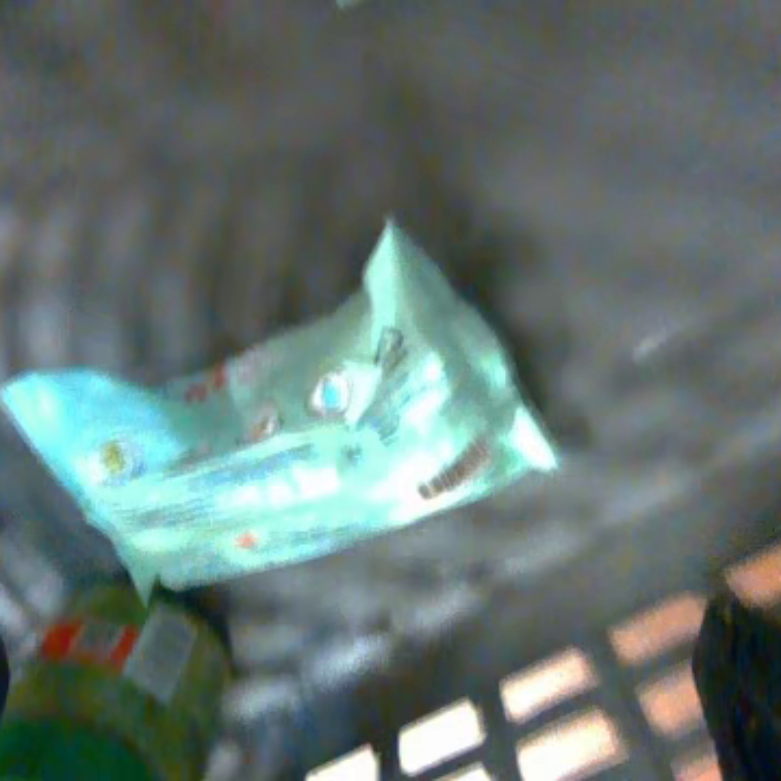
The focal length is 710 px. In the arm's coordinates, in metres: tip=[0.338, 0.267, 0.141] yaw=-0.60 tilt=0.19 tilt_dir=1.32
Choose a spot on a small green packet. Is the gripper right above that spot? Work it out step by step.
Small green packet: at (350, 430)
Spot straight below the gripper: (375, 438)
Gap right in the picture ≈ -0.006 m
Gap up in the picture ≈ 0.002 m
Picture right, in the arm's axes = (cos(yaw), sin(yaw)) = (cos(-0.60), sin(-0.60)) = (0.825, -0.565)
Picture up, in the arm's axes = (-sin(yaw), cos(yaw)) = (0.565, 0.825)
Move = gap right × picture right + gap up × picture up = -0.006 × (0.825, -0.565) + 0.002 × (0.565, 0.825) = (-0.004, 0.005) m
Goal = tip + move = (0.338, 0.267) + (-0.004, 0.005) = (0.334, 0.272) m
Length of the move = √((-0.004)² + 0.005²) = 0.006 m
Lined up (within 0.02 m)? 0.006 < 0.02, so yes
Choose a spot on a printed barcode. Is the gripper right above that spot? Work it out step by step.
Printed barcode: at (152, 671)
Spot straight below the gripper: (375, 438)
Gap right in the picture ≈ -0.058 m
Gap up in the picture ≈ -0.065 m
Picture right, in the arm's axes = (cos(yaw), sin(yaw)) = (cos(-0.60), sin(-0.60)) = (0.825, -0.565)
Picture up, in the arm's axes = (-sin(yaw), cos(yaw)) = (0.565, 0.825)
Move = gap right × picture right + gap up × picture up = -0.058 × (0.825, -0.565) + (-0.065) × (0.565, 0.825) = (-0.085, -0.021) m
Goal = tip + move = (0.338, 0.267) + (-0.085, -0.021) = (0.253, 0.246) m
Length of the move = √((-0.085)² + (-0.021)²) = 0.088 m
Lined up (within 0.02 m)? 0.088 ≥ 0.02, so no
